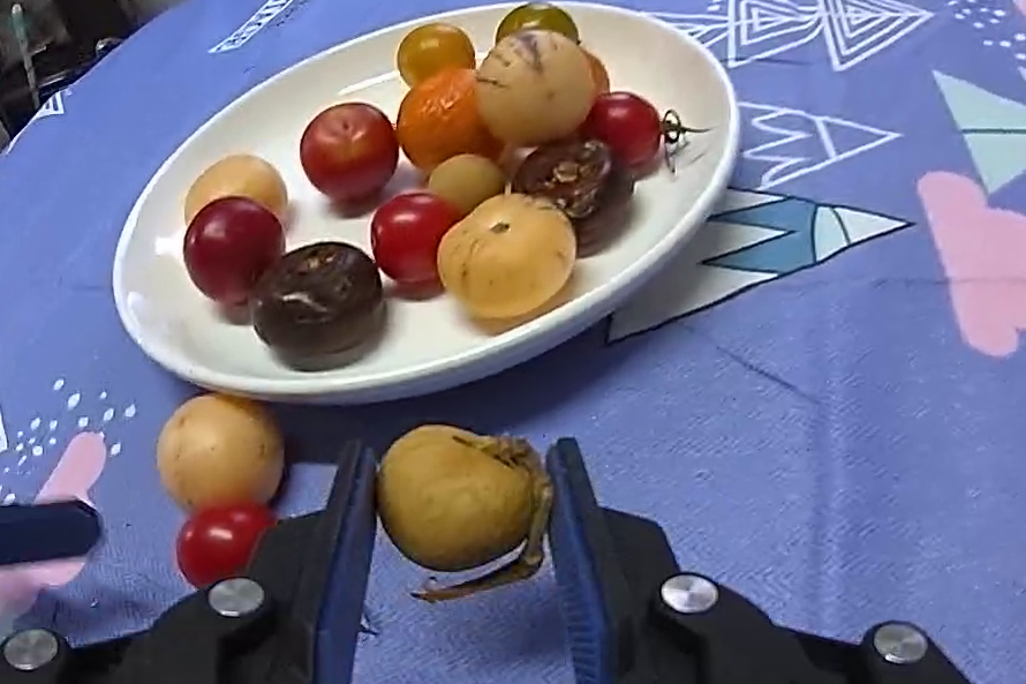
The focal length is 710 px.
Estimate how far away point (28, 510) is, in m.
0.15
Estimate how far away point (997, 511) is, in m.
0.13
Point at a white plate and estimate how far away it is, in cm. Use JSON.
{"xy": [188, 328], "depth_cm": 24.8}
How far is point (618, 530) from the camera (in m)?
0.09
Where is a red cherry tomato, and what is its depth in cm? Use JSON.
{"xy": [348, 145], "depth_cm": 27.2}
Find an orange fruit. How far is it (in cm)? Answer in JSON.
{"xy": [438, 114], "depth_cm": 26.4}
